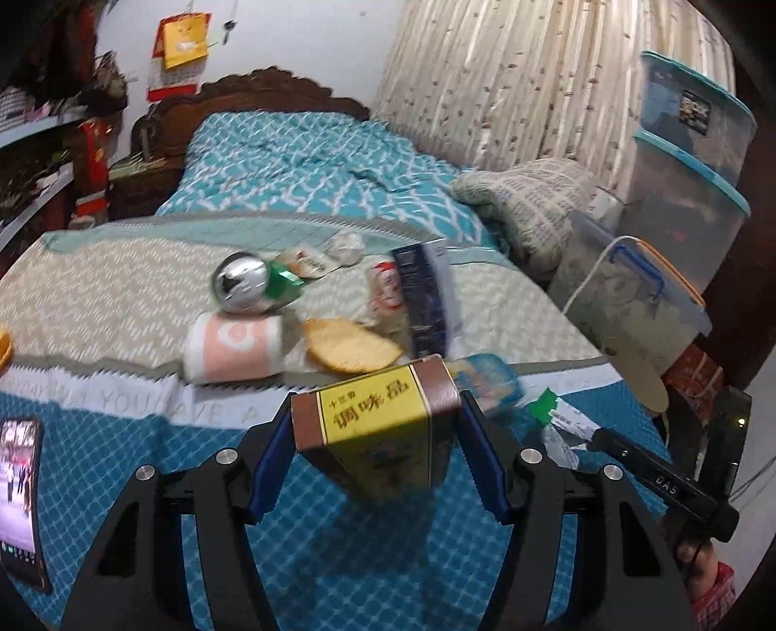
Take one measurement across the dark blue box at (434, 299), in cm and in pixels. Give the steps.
Actual size ≈ 5.0 cm
Opposite edges: (404, 305), (453, 296)
Apparent size = sqrt((453 - 404)^2 + (305 - 296)^2) = 50 px
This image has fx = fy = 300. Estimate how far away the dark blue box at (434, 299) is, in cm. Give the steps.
Distance = focal length * actual size / apparent size = 300 * 5.0 / 50 = 30.0 cm
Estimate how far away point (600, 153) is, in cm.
86.9
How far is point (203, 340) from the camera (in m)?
0.21
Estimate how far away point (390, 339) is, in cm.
33.3
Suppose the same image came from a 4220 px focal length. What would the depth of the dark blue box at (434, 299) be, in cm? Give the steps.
Distance = focal length * actual size / apparent size = 4220 * 5.0 / 50 = 422.0 cm
